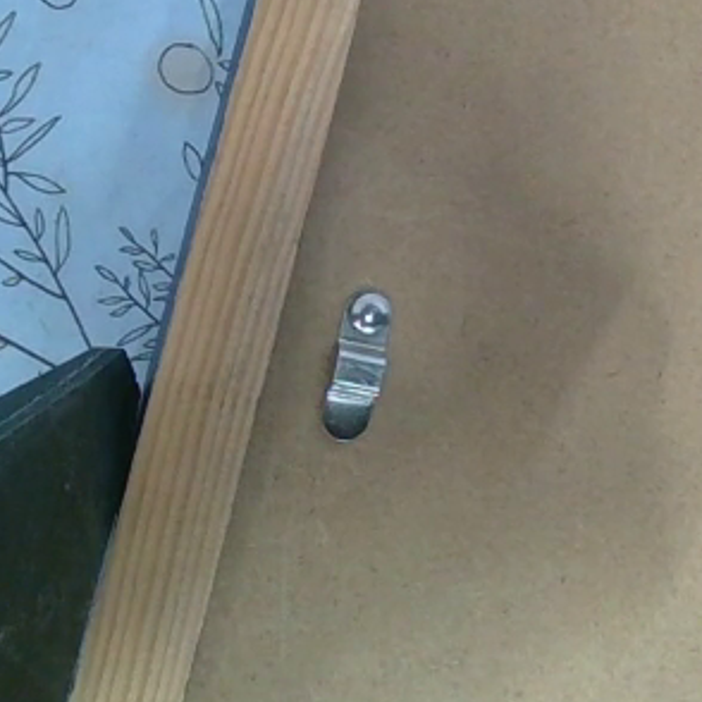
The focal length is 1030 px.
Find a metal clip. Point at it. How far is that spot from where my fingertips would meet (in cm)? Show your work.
Where the fingertips would meet: at (438, 360), depth: about 14.9 cm
Metal clip: at (356, 364), depth: about 15.9 cm
Forward = object depth - fingertip depth = 15.9 - 14.9 = 1.0 cm
Right of the fingertips: about -1.3 cm
Down from the fingertips: about 0.2 cm
Total distance = sqrt(forward^2 + right^2 + down^2) = sqrt(1.0^2 + (-1.3)^2 + 0.2^2) = 1.7 cm
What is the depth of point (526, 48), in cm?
16.9
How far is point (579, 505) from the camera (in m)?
0.172
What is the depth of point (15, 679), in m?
0.106
